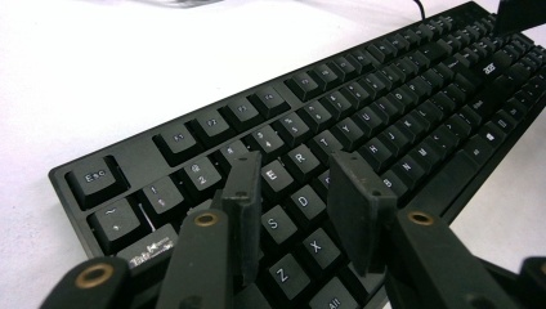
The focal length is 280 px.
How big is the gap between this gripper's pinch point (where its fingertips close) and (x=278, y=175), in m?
0.022

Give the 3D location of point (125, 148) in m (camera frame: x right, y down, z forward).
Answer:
(-0.067, -0.003, 0.127)

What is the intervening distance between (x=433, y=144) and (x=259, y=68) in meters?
0.128

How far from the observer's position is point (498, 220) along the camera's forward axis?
0.178 metres

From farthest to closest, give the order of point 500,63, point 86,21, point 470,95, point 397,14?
point 397,14 → point 500,63 → point 470,95 → point 86,21

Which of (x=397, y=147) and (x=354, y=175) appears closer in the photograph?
(x=354, y=175)

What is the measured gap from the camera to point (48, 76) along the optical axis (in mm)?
162

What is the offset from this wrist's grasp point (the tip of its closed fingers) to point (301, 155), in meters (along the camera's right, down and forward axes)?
(0.005, -0.007, 0.031)

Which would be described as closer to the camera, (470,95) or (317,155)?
(317,155)

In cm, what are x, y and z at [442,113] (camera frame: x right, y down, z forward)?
(11.6, -2.8, 19.1)

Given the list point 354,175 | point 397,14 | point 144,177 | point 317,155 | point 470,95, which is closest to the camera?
point 354,175

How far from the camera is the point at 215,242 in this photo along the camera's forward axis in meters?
0.062

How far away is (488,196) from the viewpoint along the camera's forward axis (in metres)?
0.188

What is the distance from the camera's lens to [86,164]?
4.59 inches

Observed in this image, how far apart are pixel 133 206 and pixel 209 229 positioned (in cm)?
6.3

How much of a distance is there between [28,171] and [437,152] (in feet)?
0.719

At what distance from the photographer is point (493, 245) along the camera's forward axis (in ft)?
0.546

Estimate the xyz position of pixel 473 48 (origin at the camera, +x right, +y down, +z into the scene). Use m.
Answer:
(0.183, -0.097, 0.253)

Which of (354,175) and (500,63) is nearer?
(354,175)

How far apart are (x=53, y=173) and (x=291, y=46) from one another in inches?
7.24

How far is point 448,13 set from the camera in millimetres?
285

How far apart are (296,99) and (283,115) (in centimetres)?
1.6

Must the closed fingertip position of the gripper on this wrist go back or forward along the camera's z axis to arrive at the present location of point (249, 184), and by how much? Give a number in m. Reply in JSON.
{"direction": "back", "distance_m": 0.033}

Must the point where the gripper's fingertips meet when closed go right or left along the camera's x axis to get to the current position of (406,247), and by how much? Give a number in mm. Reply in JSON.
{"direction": "right", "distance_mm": 20}

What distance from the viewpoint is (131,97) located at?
0.549 ft

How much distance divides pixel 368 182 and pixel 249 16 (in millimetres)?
210

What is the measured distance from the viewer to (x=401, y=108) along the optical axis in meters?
0.185
